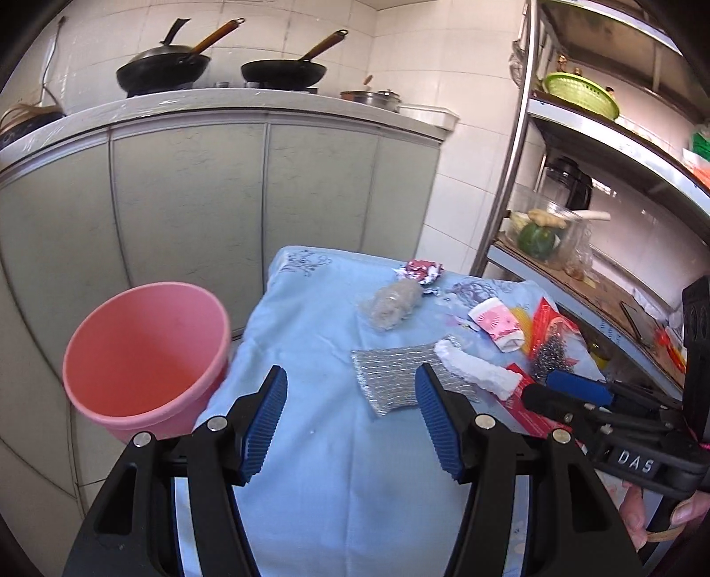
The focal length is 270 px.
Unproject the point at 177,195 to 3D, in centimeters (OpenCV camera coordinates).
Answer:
(-41.4, -24.8, 51.5)

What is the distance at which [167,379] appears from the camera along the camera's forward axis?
14.32 inches

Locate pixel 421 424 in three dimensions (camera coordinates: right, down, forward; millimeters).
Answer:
(63, 112, 226)

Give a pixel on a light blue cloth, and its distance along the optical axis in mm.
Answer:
[320,422], 214 mm

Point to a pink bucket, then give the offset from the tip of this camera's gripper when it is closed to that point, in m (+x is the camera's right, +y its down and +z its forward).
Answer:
(146, 355), offset (-0.318, 0.049, 0.197)

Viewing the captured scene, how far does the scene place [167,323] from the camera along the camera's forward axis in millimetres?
338

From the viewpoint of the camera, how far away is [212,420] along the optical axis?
0.074 m

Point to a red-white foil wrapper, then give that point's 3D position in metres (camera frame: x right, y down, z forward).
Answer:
[421,273], at (0.099, -0.040, 0.388)

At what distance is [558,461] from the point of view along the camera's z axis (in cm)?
5.1

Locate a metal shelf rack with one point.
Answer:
[592, 132]

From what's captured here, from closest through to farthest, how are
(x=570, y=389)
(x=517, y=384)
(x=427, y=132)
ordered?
(x=570, y=389) < (x=517, y=384) < (x=427, y=132)

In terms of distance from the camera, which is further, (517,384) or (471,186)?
(471,186)

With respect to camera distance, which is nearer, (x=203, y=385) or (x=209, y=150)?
(x=203, y=385)

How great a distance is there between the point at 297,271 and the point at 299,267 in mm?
12

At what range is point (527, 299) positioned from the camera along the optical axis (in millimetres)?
429

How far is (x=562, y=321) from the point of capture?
30.5 cm

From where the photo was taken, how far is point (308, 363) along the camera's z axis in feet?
0.881

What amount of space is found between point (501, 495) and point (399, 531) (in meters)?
0.151

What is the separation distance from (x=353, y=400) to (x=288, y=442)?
7.4 cm

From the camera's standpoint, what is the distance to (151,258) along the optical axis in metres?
0.542

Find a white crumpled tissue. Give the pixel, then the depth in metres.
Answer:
[475, 368], 0.256 metres

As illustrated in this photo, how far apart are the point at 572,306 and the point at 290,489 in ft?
2.114
